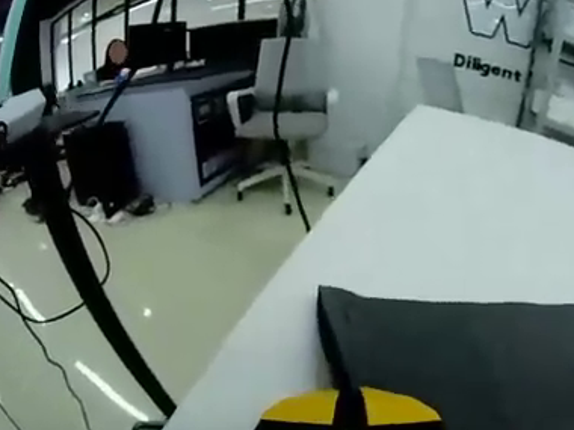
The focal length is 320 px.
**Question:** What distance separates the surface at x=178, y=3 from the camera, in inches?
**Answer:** 123.7 inches.

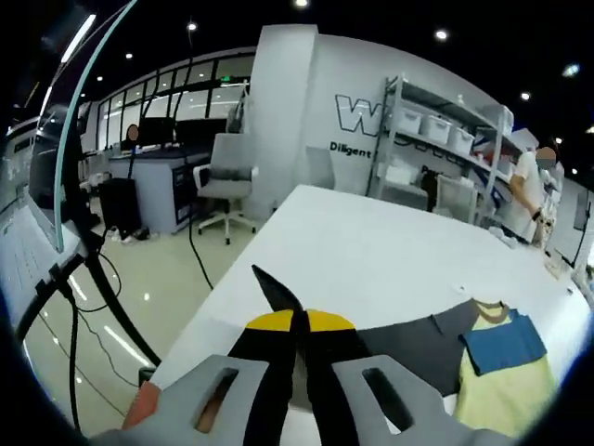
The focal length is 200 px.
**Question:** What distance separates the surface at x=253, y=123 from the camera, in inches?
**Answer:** 81.0 inches.

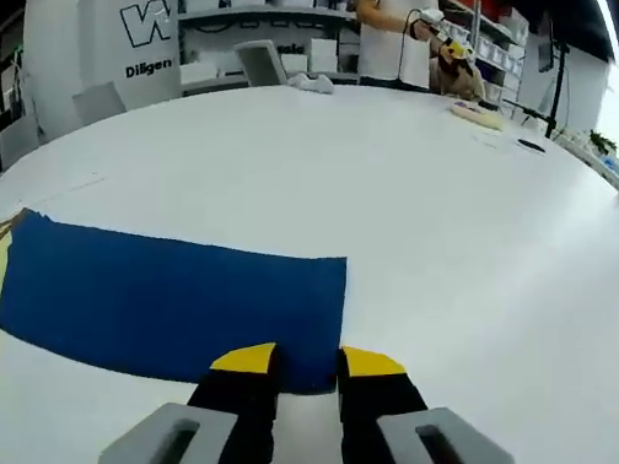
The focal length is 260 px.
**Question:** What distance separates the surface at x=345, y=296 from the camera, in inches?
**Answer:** 5.9 inches.

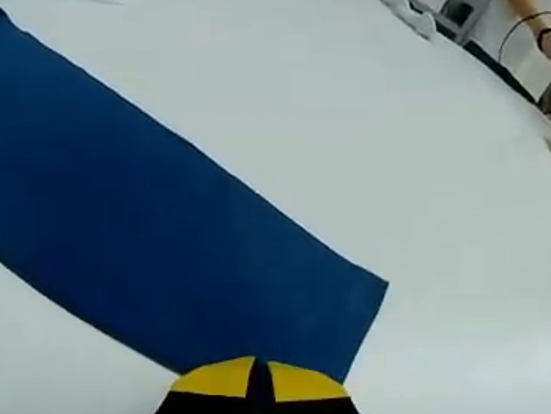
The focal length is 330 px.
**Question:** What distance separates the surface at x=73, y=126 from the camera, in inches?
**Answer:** 6.0 inches.

